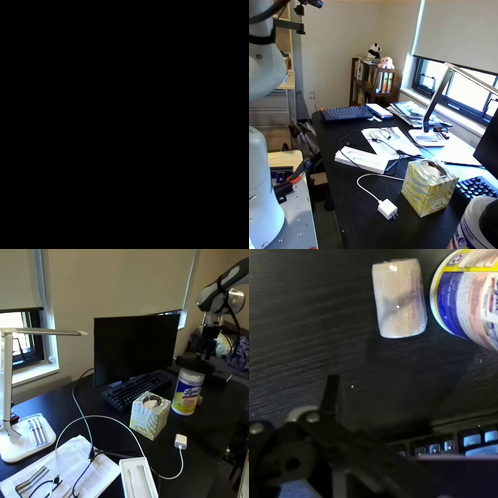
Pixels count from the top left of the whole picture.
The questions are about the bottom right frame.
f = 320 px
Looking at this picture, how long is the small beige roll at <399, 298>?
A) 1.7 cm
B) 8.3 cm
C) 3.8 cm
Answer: B) 8.3 cm
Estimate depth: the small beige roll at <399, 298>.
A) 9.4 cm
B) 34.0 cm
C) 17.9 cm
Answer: B) 34.0 cm
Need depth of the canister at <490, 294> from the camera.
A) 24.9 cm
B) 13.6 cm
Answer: A) 24.9 cm
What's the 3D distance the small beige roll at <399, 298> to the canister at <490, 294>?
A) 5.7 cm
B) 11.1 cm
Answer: B) 11.1 cm
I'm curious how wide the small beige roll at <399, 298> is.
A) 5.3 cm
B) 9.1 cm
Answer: A) 5.3 cm
